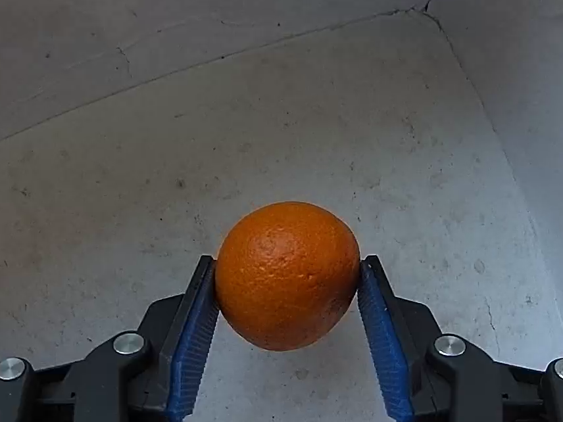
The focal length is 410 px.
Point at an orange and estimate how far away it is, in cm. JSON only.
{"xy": [287, 265], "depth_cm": 9.9}
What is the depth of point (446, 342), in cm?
7.3
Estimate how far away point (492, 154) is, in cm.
18.2
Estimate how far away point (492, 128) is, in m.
0.186
